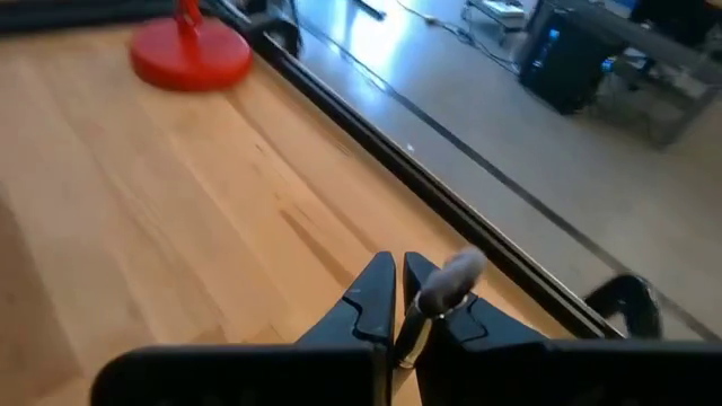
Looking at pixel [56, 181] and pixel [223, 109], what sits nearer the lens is pixel [56, 181].
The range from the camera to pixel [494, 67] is 109.7 inches.
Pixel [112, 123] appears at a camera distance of 15.1 inches.
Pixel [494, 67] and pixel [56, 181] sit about 115.8 inches from each other.
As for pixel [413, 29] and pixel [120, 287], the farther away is pixel [413, 29].
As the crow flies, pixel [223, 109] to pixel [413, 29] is 112.0 inches.
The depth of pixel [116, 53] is 18.4 inches.
